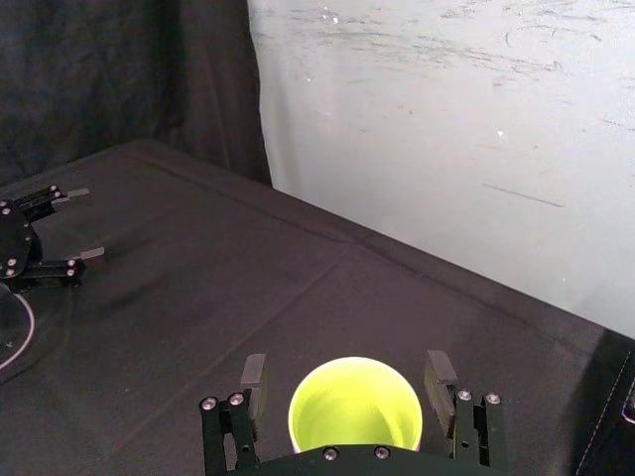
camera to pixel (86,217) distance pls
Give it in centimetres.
56.3 cm
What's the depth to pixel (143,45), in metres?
0.697 m
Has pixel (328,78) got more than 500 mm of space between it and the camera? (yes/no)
yes
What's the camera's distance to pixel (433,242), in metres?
0.772 m
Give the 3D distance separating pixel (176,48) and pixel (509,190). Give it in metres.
0.652 m
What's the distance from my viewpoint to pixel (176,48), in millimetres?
736 mm
